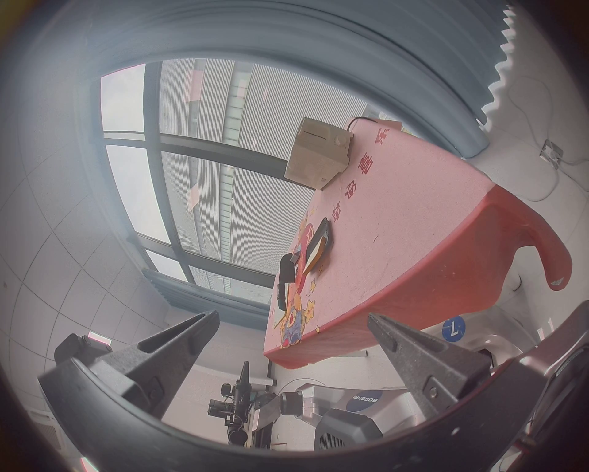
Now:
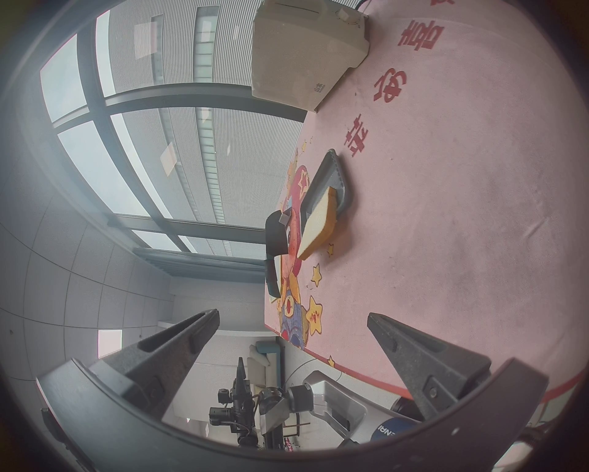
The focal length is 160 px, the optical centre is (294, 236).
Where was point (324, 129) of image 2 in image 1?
[324, 203]
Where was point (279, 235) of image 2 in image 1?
[289, 270]
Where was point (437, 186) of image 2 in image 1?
[356, 234]
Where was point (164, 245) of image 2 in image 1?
[173, 273]
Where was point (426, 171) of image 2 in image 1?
[354, 229]
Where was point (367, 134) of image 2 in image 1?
[340, 213]
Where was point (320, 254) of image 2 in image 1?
[315, 273]
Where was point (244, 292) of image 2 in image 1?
[238, 335]
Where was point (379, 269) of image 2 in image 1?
[339, 269]
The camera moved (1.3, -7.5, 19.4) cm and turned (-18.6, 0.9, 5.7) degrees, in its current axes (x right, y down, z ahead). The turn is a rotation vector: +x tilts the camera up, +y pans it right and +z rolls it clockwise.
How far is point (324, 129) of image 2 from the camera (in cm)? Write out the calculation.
Same point in image 1: (324, 203)
Lens distortion: too large to triangulate
Estimated depth ≈ 27.8 cm
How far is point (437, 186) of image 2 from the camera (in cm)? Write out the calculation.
Same point in image 1: (356, 234)
Lens distortion: too large to triangulate
Estimated depth ≈ 7.9 cm
